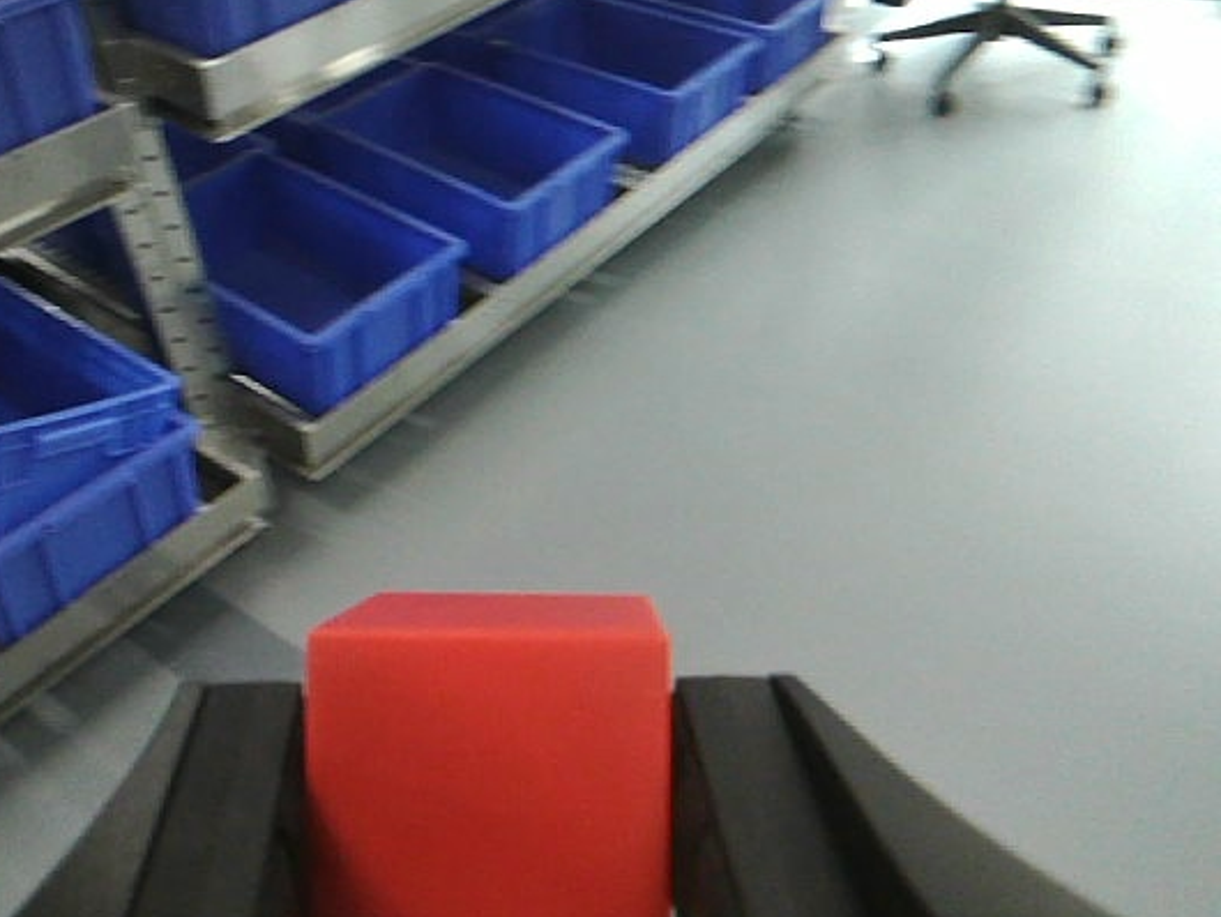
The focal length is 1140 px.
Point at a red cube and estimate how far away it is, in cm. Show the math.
Position in the image: (487, 729)
Endpoints: (309, 798), (669, 798)
Apparent span = 669 - 309 = 360 px
Actual span ≈ 3.3 cm
Depth = focal length * actual span / apparent span = 1140 * 3.3 / 360 = 10.4 cm
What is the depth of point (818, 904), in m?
0.085
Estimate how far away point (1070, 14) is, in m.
2.851
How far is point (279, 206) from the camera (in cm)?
197.3
